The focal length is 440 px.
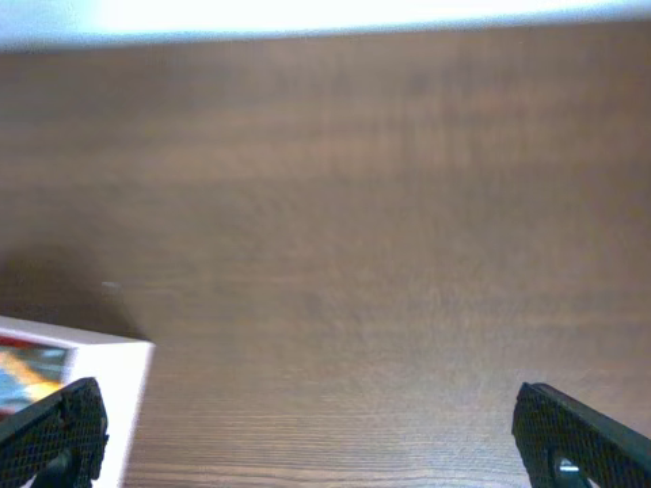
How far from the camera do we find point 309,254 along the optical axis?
375mm

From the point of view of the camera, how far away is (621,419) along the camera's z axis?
344 mm

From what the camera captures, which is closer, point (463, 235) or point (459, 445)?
point (459, 445)

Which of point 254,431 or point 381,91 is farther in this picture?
point 381,91

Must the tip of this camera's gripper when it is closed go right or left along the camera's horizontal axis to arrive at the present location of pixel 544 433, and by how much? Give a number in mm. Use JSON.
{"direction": "right", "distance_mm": 45}

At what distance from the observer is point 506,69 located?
408mm

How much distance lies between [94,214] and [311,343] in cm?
22.3

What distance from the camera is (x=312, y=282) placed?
1.213ft

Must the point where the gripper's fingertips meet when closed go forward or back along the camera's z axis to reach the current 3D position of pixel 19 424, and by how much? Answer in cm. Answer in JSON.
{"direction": "back", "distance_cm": 2.6}

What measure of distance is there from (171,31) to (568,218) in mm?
401

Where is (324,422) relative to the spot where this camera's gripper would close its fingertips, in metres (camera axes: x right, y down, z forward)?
(0.002, 0.106, 0.252)

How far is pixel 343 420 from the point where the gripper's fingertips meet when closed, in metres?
0.27

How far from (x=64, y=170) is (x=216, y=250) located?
16.4 centimetres

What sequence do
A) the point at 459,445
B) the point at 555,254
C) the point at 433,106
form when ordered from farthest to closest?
the point at 433,106 → the point at 555,254 → the point at 459,445

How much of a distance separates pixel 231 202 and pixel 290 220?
0.06 m

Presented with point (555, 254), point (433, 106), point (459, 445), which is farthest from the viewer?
point (433, 106)

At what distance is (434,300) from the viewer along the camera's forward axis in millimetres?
365

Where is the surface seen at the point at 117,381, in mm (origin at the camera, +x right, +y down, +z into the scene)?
(-150, 99, 311)

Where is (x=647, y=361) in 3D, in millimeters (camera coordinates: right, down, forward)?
(255, 93, 352)

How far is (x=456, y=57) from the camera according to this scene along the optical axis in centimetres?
41.1

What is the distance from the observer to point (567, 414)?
79 mm

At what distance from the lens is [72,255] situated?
0.38 meters

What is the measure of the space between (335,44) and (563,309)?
12.22 inches

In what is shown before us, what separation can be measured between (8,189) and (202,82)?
0.20 m

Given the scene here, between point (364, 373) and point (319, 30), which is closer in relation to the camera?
point (364, 373)

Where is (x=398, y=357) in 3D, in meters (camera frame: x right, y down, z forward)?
(0.058, 0.091, 0.356)

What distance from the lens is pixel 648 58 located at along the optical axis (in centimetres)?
40.7
